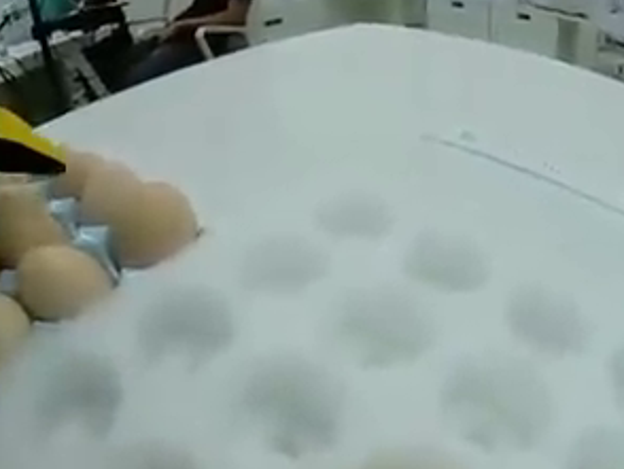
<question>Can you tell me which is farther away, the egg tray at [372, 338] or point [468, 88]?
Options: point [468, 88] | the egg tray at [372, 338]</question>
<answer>point [468, 88]</answer>
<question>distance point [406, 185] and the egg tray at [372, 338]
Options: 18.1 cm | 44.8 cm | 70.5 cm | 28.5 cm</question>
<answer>18.1 cm</answer>
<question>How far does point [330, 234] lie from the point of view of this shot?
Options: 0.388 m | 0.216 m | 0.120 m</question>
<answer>0.216 m</answer>
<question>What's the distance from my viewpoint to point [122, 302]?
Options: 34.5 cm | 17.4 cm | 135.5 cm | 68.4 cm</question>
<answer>17.4 cm</answer>
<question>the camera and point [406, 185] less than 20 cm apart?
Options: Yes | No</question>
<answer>No</answer>
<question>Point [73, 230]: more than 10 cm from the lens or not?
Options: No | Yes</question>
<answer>Yes</answer>
